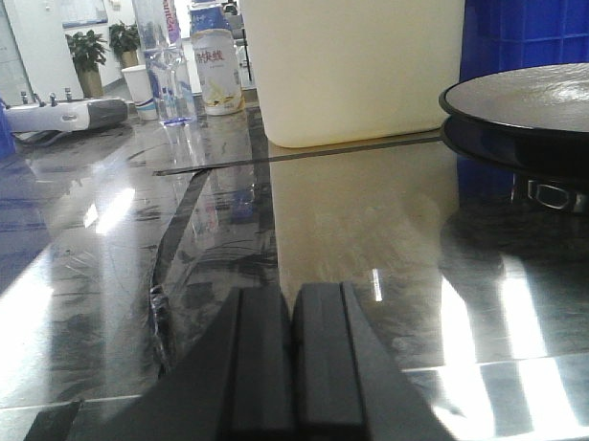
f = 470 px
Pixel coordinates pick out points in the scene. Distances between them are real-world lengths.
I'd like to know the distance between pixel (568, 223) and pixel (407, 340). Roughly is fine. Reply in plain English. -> Around 6 inches.
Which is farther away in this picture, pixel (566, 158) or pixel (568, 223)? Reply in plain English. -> It's pixel (568, 223).
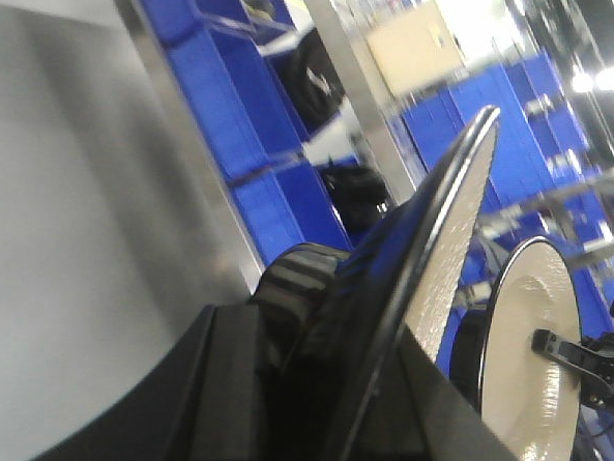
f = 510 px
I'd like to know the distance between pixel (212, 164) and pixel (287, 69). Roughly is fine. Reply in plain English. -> Around 22 inches.
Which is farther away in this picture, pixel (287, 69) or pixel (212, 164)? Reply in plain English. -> It's pixel (287, 69).
